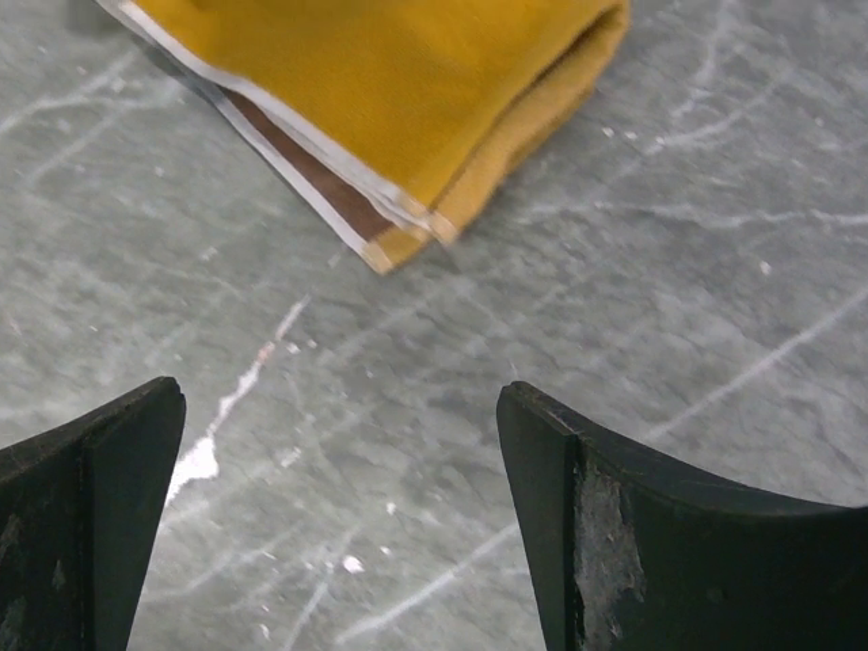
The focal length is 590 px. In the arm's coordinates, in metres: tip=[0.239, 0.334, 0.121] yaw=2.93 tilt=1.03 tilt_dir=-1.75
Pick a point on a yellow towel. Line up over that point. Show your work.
Yellow towel: pixel (392, 98)
Where the gripper would land: (361, 404)
Gap right in the picture ~ 0.014 m
Gap up in the picture ~ 0.127 m
Picture right, in the arm's axes = (cos(yaw), sin(yaw)) = (cos(2.93), sin(2.93)) = (-0.978, 0.210)
Picture up, in the arm's axes = (-sin(yaw), cos(yaw)) = (-0.210, -0.978)
Move = gap right * picture right + gap up * picture up = 0.014 * (-0.978, 0.210) + 0.127 * (-0.210, -0.978) = (-0.040, -0.121) m
Target = tip + move = (0.239, 0.334) + (-0.040, -0.121) = (0.199, 0.213) m
Distance to move = sqrt((-0.040)**2 + (-0.121)**2) = 0.127 m
Lined up to begin with (within 0.02 m)? 0.127 >= 0.02, so no
